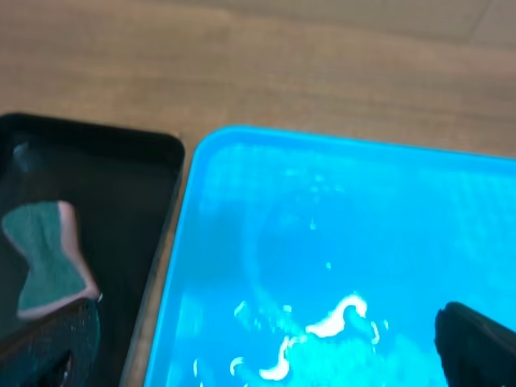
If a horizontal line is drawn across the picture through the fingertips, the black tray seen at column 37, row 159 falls above it.
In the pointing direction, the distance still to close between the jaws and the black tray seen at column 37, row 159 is 25.4 cm.
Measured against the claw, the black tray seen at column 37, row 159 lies left.
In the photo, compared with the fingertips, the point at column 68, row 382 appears lower.
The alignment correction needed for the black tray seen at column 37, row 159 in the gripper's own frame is 23.1 cm left and 4.9 cm down.
